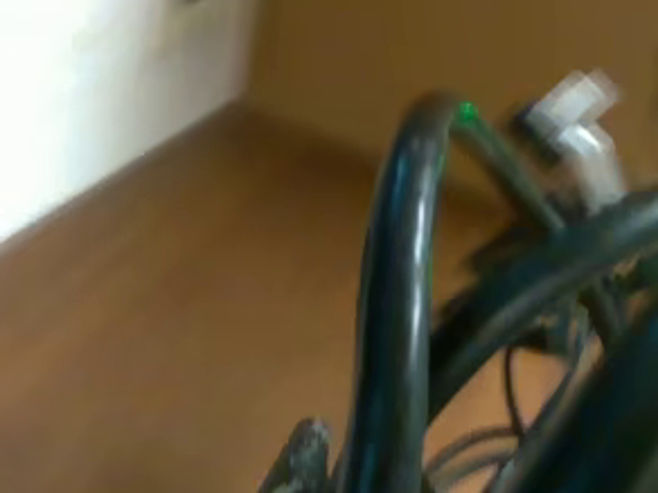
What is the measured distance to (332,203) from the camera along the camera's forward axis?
928 mm

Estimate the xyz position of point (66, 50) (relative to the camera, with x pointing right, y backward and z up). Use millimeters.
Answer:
(-255, -712, 191)

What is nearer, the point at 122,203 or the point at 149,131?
the point at 122,203

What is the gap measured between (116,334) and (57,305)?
0.215ft

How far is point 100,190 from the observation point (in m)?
0.852

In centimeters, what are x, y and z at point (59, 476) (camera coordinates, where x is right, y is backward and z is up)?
(-19.3, -54.4, -16.4)

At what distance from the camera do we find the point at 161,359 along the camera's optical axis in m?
0.655

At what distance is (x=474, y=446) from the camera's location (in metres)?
0.637

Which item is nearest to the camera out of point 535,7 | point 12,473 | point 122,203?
point 12,473

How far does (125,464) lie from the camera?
56.1 centimetres

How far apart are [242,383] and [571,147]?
1.231 ft

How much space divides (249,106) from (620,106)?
53.6cm

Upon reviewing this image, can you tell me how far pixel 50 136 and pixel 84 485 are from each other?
36.2cm

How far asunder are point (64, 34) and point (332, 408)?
432 mm

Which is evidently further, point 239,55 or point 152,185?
point 239,55

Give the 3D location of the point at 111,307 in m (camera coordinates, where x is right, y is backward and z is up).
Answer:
(-0.202, -0.697, -0.056)

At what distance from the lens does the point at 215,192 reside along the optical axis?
89.5 centimetres

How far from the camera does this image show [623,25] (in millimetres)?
870

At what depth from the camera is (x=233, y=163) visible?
3.153 feet

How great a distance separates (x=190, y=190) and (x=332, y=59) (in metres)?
0.310

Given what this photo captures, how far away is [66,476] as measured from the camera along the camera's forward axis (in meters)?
0.545

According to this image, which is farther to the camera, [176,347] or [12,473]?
[176,347]

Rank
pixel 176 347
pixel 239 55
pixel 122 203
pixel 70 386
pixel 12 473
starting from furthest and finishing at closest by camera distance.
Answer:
pixel 239 55, pixel 122 203, pixel 176 347, pixel 70 386, pixel 12 473
